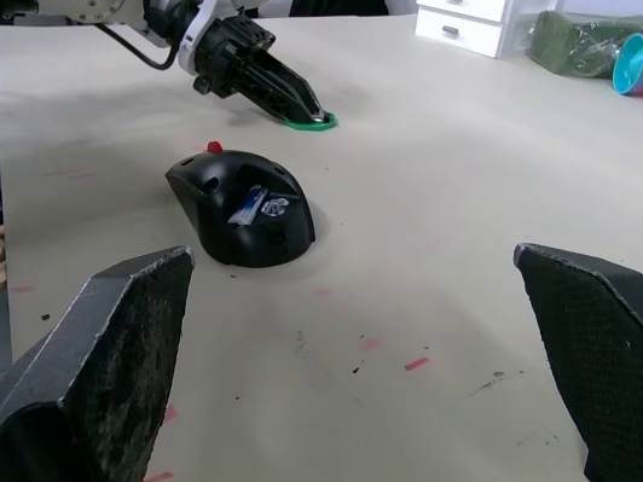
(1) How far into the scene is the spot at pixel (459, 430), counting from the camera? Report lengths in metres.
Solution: 0.163 m.
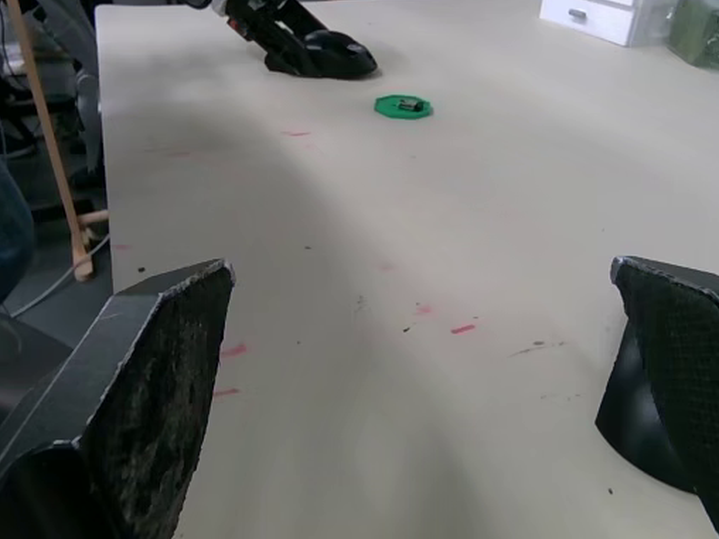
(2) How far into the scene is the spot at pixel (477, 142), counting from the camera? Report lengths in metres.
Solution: 0.402 m.
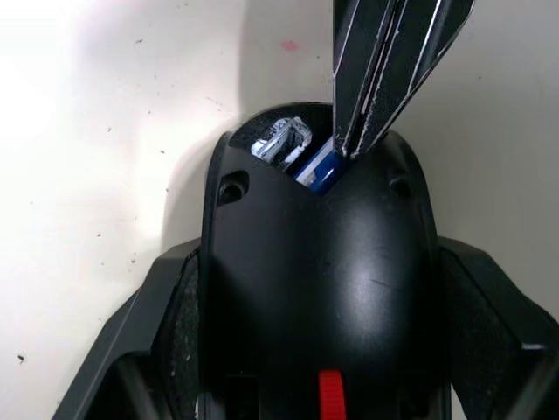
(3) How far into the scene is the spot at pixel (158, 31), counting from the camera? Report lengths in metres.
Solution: 0.131 m.
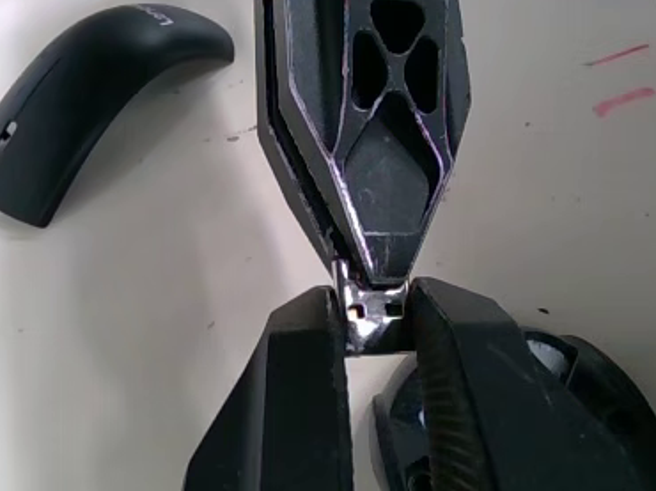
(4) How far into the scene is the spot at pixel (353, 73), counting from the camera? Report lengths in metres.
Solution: 0.093 m.
